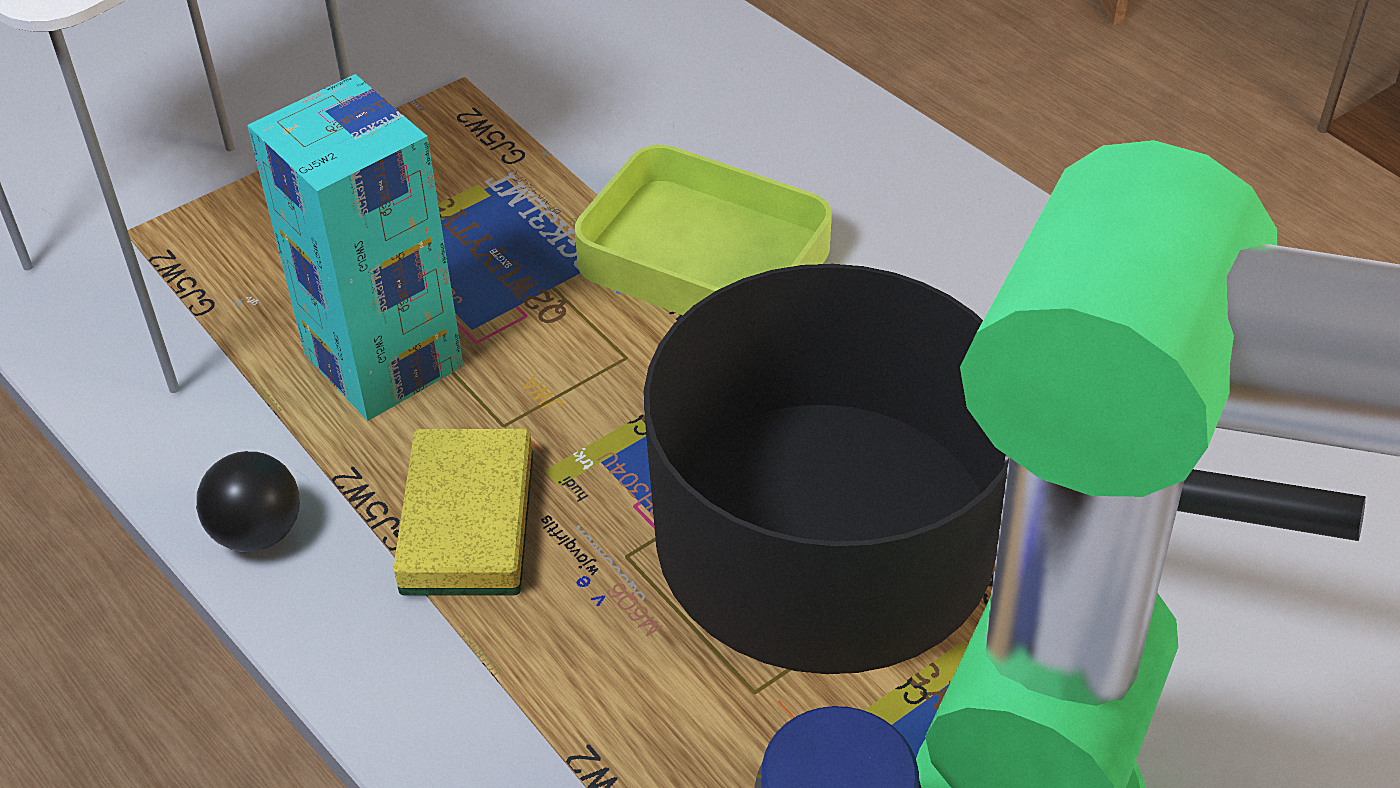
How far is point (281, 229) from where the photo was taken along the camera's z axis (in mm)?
1032

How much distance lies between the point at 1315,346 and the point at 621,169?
65.6cm

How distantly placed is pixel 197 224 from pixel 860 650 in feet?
1.827

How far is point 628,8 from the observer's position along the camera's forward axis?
1.374 m

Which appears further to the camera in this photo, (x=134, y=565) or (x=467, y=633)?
(x=134, y=565)

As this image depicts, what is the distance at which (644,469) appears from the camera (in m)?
1.057

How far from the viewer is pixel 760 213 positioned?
1.204 m

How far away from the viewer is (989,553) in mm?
953

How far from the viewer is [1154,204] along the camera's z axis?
616 mm

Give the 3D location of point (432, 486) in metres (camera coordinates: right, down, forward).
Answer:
(-0.152, 0.052, 1.019)

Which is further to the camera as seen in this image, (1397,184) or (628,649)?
(1397,184)

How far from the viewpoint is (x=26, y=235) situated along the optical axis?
1206mm

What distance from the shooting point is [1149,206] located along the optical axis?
61.6 cm

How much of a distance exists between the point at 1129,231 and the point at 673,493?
0.364m

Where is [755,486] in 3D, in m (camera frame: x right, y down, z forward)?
(0.032, 0.054, 1.042)

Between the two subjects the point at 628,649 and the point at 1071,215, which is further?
the point at 628,649

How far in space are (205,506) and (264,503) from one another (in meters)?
0.033
